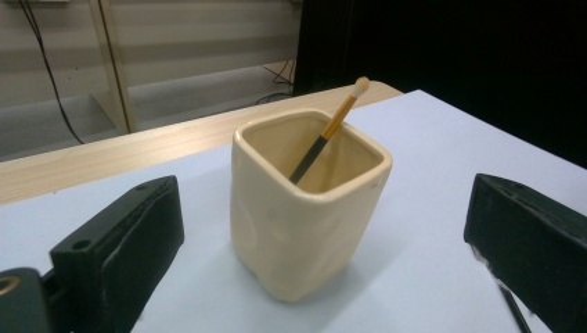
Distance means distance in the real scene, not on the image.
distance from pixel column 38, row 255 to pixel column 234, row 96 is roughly 168.4 cm
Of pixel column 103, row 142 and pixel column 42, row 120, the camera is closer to pixel column 103, row 142.
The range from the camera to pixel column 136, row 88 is 157.5 cm.
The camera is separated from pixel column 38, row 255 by 21.8 cm.
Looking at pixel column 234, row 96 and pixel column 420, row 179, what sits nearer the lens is pixel column 420, row 179.
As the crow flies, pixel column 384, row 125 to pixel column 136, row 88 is 152.0 cm.
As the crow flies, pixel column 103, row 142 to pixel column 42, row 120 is 126.9 cm.
